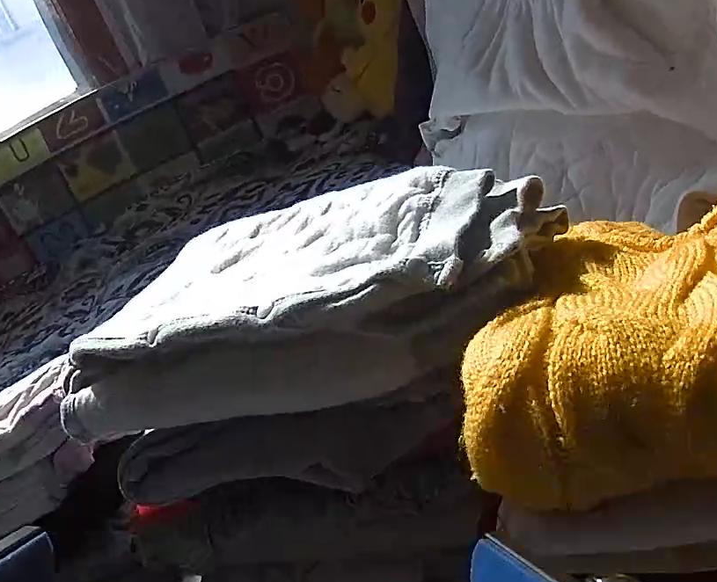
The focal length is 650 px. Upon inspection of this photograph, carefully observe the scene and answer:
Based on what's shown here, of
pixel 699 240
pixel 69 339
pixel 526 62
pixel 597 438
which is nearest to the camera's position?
pixel 597 438

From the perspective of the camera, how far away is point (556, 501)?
0.180 metres

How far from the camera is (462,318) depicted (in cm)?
23.3

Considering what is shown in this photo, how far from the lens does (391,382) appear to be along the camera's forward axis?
24.3cm

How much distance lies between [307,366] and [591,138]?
0.439m

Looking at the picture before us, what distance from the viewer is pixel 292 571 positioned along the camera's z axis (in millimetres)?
338

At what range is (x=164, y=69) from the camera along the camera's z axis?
4.990ft

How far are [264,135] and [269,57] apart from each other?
0.705 ft

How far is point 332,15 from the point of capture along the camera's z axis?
1596 mm

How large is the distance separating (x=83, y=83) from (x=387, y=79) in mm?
753

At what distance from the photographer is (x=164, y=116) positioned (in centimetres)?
157.9

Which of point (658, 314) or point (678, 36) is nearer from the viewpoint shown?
point (658, 314)

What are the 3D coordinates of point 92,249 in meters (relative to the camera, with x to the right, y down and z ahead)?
(-0.669, -0.118, 1.572)

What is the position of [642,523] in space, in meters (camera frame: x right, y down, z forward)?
(0.087, 0.066, 0.175)

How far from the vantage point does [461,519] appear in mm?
280

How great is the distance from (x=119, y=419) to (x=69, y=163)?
56.80 inches

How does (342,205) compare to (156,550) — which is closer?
(342,205)

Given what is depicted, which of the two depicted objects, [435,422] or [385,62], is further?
[385,62]

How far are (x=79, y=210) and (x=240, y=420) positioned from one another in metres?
1.510

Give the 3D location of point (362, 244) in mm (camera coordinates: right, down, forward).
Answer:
(2, -18, 259)

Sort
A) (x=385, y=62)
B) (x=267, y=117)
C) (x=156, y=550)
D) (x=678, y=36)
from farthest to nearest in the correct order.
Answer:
(x=267, y=117) > (x=385, y=62) > (x=678, y=36) > (x=156, y=550)

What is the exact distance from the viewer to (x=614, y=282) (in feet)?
0.652
